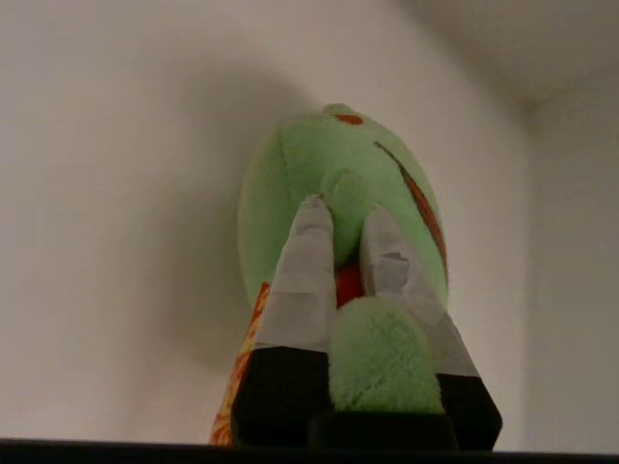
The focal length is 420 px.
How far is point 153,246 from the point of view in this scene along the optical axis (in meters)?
0.204

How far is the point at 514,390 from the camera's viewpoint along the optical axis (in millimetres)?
337

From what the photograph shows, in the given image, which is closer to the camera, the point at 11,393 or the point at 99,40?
the point at 11,393

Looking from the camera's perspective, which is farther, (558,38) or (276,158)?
(558,38)

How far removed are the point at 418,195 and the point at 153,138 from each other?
14.2 centimetres

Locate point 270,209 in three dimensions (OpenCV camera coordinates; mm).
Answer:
(-15, -9, 159)

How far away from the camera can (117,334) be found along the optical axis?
0.183m

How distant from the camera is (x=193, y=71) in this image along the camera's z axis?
0.813 ft

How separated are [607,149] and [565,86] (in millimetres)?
100

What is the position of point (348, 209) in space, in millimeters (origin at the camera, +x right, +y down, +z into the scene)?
(13, -7, 133)

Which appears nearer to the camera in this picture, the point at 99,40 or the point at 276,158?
the point at 276,158

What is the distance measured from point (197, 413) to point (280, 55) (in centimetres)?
23.7

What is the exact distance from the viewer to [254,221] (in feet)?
0.545

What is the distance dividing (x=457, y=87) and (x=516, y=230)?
0.522 feet

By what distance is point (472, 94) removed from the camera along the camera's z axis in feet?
1.460

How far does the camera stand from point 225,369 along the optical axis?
0.679ft

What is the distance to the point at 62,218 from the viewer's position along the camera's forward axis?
0.602 feet

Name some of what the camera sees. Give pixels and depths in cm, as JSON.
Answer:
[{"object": "soft green plush frog", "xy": [342, 187], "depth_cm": 13.6}]
